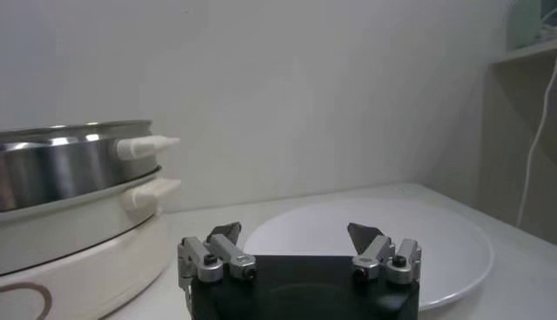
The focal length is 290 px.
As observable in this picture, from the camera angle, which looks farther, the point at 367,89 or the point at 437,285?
the point at 367,89

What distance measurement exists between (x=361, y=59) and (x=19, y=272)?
0.715 metres

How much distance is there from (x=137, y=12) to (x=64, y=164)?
0.506 m

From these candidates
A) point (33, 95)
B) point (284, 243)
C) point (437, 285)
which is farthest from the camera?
point (33, 95)

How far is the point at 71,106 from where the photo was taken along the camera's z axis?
68.5cm

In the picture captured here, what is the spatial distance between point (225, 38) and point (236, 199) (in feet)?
1.295

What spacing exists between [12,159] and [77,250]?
0.112 metres

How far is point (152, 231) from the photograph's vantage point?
0.410 m

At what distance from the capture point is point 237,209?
717 mm

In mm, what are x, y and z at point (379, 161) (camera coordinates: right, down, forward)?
(257, -5, 755)

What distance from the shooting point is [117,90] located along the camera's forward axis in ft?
2.240

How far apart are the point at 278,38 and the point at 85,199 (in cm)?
53.9

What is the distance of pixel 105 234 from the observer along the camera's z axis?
337mm

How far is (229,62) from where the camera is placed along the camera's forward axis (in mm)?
684

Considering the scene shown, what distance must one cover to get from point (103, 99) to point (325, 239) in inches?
23.95

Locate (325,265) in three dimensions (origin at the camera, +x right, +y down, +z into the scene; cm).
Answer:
(2.4, 5.6, 15.8)

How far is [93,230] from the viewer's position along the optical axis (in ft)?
1.068

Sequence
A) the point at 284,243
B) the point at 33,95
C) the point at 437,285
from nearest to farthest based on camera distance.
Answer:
the point at 437,285
the point at 284,243
the point at 33,95

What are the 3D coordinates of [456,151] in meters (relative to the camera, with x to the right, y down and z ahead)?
(0.465, -0.031, 0.764)

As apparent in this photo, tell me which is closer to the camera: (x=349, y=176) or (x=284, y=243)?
(x=284, y=243)

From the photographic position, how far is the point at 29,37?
65.2cm

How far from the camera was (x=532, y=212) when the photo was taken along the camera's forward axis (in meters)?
0.807

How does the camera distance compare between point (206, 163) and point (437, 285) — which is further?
point (206, 163)
